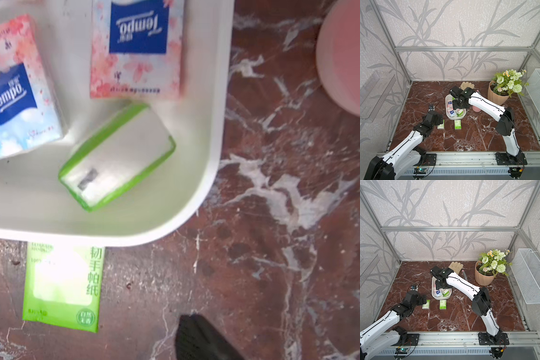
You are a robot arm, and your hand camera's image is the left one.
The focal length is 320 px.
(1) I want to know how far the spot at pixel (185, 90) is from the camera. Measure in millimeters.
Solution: 202 millimeters
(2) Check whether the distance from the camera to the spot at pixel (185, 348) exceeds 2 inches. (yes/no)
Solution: yes
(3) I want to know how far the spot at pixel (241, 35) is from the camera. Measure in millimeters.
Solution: 227 millimeters
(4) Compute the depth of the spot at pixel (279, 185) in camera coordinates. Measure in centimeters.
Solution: 25.6 centimeters
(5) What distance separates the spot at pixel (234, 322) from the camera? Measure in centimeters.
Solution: 27.3 centimeters
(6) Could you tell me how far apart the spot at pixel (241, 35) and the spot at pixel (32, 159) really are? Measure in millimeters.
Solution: 159 millimeters
